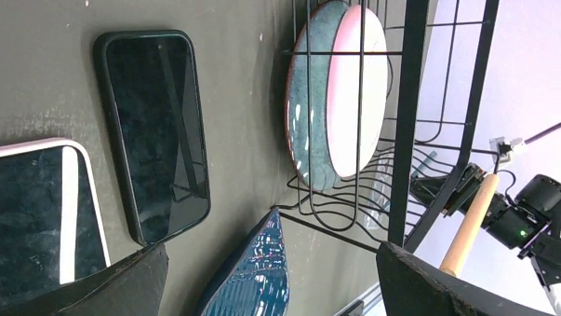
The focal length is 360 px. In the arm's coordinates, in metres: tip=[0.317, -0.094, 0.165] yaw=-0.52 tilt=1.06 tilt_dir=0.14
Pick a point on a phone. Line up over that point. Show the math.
Phone: pixel (146, 74)
Going straight down, the gripper lands at: (92, 199)
Gap right in the picture ≈ 0.047 m
Gap up in the picture ≈ 0.075 m
Picture right, in the arm's axes = (cos(yaw), sin(yaw)) = (cos(-0.52), sin(-0.52)) = (0.868, -0.497)
Picture up, in the arm's axes = (-sin(yaw), cos(yaw)) = (0.497, 0.868)
Move = gap right * picture right + gap up * picture up = 0.047 * (0.868, -0.497) + 0.075 * (0.497, 0.868) = (0.078, 0.042) m
Goal = tip + move = (0.317, -0.094) + (0.078, 0.042) = (0.395, -0.052) m
Length of the move = sqrt(0.078^2 + 0.042^2) = 0.089 m
Lined up to begin with (within 0.02 m)? 0.089 >= 0.02, so no
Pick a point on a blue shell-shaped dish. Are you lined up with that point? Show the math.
Blue shell-shaped dish: pixel (243, 303)
Going straight down, the gripper lands at: (92, 199)
Gap right in the picture ≈ 0.139 m
Gap up in the picture ≈ -0.146 m
Picture right, in the arm's axes = (cos(yaw), sin(yaw)) = (cos(-0.52), sin(-0.52)) = (0.868, -0.497)
Picture up, in the arm's axes = (-sin(yaw), cos(yaw)) = (0.497, 0.868)
Move = gap right * picture right + gap up * picture up = 0.139 * (0.868, -0.497) + (-0.146) * (0.497, 0.868) = (0.048, -0.196) m
Goal = tip + move = (0.317, -0.094) + (0.048, -0.196) = (0.365, -0.290) m
Length of the move = sqrt(0.048^2 + (-0.196)^2) = 0.202 m
Lined up (within 0.02 m)? 0.202 >= 0.02, so no
